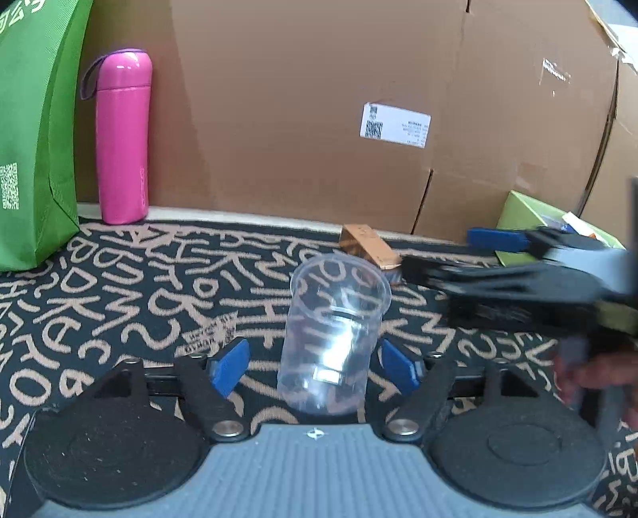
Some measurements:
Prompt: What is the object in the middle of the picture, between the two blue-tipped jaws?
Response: It is a clear plastic cup.

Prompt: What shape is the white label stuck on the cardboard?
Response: Rectangular

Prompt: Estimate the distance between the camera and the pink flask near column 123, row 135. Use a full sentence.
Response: From the lens, the pink flask near column 123, row 135 is about 0.243 m away.

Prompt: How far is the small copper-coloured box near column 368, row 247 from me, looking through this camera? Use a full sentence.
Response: The small copper-coloured box near column 368, row 247 sits 0.286 m from the camera.

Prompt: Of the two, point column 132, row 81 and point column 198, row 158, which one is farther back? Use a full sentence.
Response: Ranking point column 132, row 81 and point column 198, row 158 by depth, the farther comes out as point column 198, row 158.

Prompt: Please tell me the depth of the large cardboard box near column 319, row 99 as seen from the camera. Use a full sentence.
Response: As far as I can tell, the large cardboard box near column 319, row 99 is 0.288 m from the camera.

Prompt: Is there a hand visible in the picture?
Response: Yes, part of a hand is visible.

